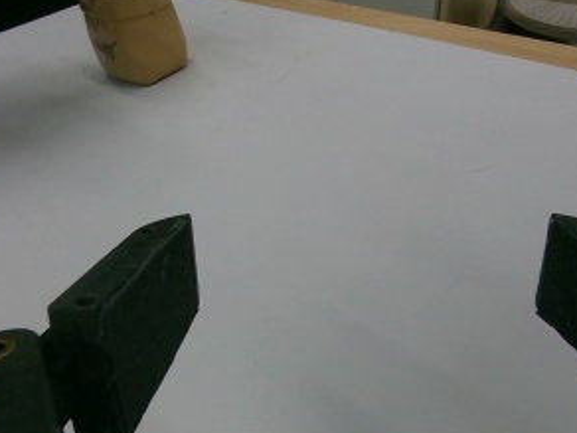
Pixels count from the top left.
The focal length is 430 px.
Q1. Estimate the camera's range to the spot at <388, 364>. I need it in mm. Just the number.
A1. 179

Q2. Estimate the camera's range to the spot at <548, 163>. I need it in mm. Just the number.
A2. 254

Q3. Estimate the camera's range to the spot at <305, 238>. I need it in mm. Just the number.
A3. 236

